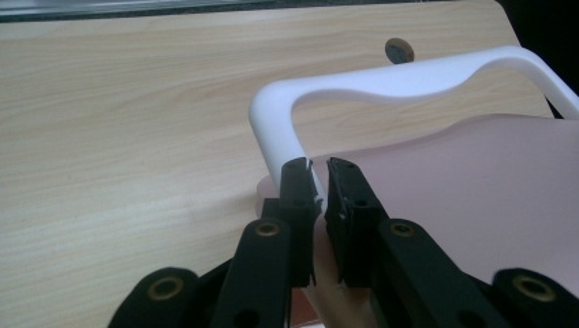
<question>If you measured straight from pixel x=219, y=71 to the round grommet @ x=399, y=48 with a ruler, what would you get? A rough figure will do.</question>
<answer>~0.28 m</answer>
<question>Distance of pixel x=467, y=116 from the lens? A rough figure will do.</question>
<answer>~0.44 m</answer>
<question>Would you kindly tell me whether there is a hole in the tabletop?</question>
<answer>Yes, there is</answer>
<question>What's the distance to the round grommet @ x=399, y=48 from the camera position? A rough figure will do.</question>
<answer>~0.45 m</answer>
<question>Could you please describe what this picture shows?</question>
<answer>A black robotic gripper is positioned at a curved white handle attached to a pale pink object on a light wood-grain table.</answer>
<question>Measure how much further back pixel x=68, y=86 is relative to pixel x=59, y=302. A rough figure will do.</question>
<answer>~0.05 m</answer>
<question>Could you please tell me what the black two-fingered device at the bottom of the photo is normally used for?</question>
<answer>Gripping and picking up objects</answer>
